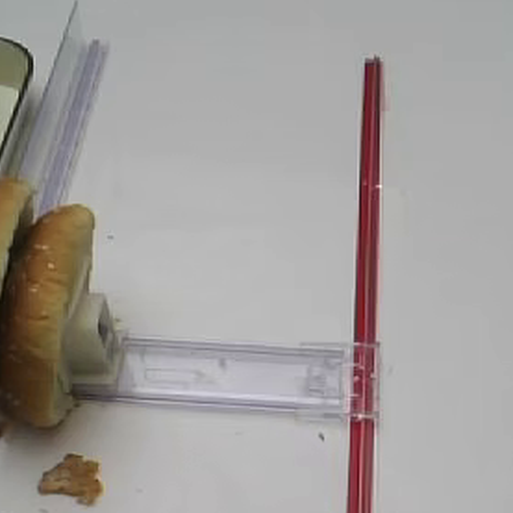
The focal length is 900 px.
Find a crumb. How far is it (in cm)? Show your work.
Pixel: (71, 475)
Edge pixels: (45, 470), (104, 485)
Size in the image = √((104 − 45)² + (485 − 470)²) = 61 px
True size ≈ 2.6 cm
Depth = focal length × true size / size in the image = 900 × 2.6 / 61 = 38.4 cm
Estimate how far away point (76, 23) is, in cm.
55.3
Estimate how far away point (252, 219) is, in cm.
45.7
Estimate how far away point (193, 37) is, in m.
0.55
